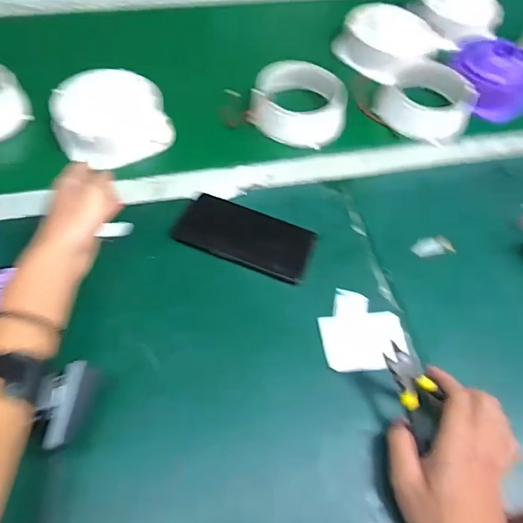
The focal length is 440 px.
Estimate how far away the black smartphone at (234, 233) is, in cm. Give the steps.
Edges: (181, 214), (308, 260)
Actual span parallel to the image plane: about 16.2 cm
Span in pixels = sqrt((308 - 181)^2 + (260 - 214)^2) = 135 px
Depth = focal length * actual span / span in pixels = 440 * 16.2 / 135 = 52.8 cm
